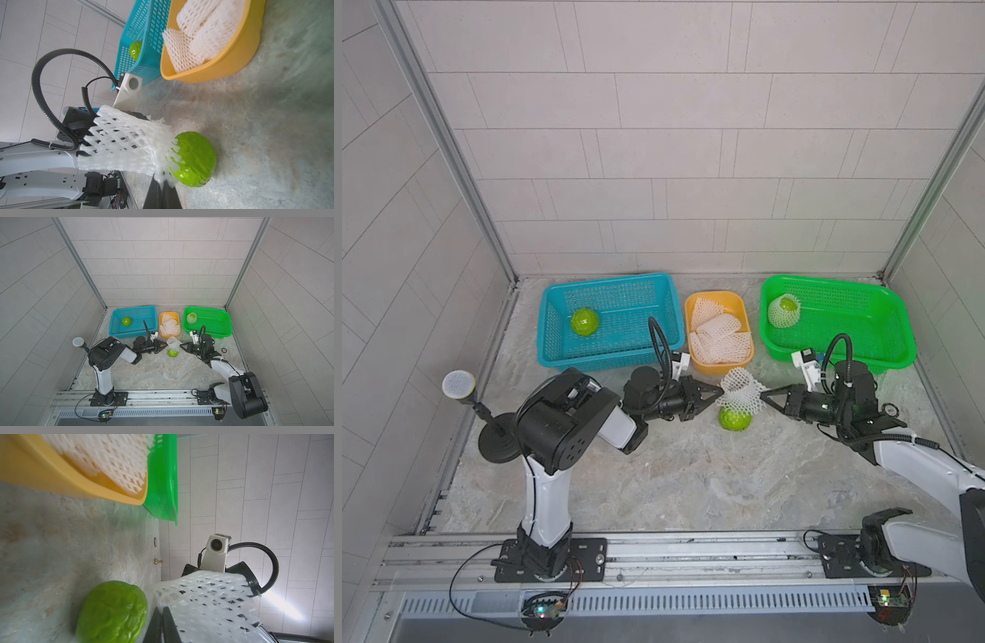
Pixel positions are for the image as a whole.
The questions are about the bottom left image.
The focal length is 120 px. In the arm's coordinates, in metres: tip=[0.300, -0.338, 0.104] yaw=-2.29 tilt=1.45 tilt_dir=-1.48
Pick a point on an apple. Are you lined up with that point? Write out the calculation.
Apple: at (111, 611)
Going straight down, the gripper lands at: (65, 607)
Offset right in the image ≈ 0.006 m
Offset up in the image ≈ -0.004 m
Image right, in the arm's axes = (cos(yaw), sin(yaw)) = (cos(-2.29), sin(-2.29)) = (-0.659, -0.752)
Image up, in the arm's axes = (-sin(yaw), cos(yaw)) = (0.752, -0.659)
Move = offset right × image right + offset up × image up = 0.006 × (-0.659, -0.752) + (-0.004) × (0.752, -0.659) = (-0.007, -0.002) m
Goal = tip + move = (0.300, -0.338) + (-0.007, -0.002) = (0.293, -0.340) m
Distance to move = √((-0.007)² + (-0.002)²) = 0.007 m
Lined up (within 0.02 m)? 0.007 < 0.02, so yes
